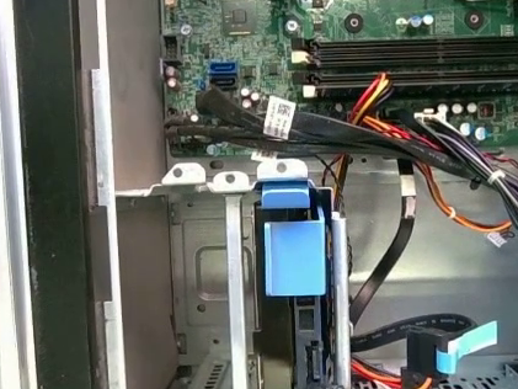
Q: How about the disk at column 294, row 257, does it exceed 9 mm across? Answer yes or no.
A: Yes
